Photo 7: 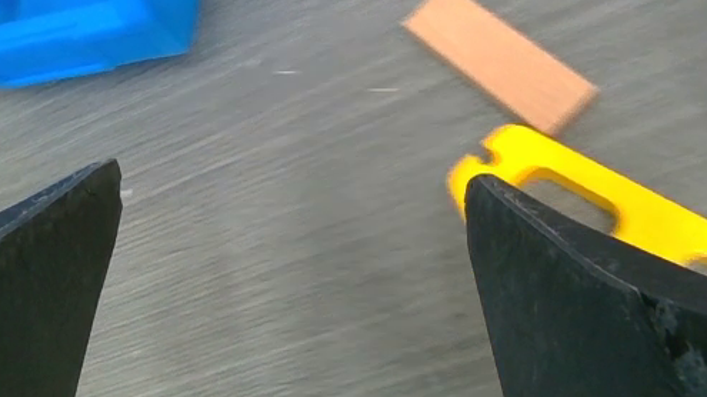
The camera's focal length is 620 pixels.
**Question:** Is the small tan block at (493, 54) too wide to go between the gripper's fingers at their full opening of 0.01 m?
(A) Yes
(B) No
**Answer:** (A)

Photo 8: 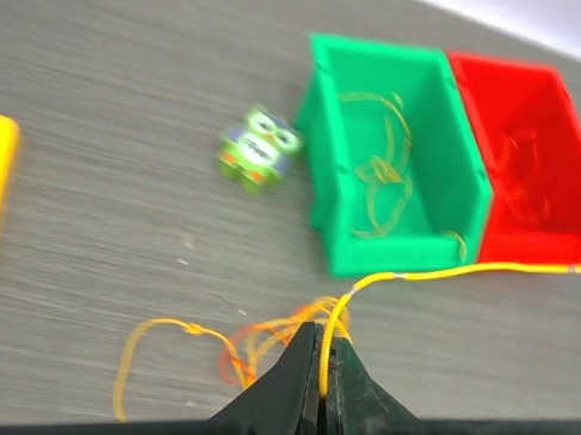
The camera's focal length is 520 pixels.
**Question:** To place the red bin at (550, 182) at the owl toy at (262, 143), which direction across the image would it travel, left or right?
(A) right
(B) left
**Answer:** (B)

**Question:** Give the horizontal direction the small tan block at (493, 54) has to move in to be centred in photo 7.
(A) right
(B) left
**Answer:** (B)

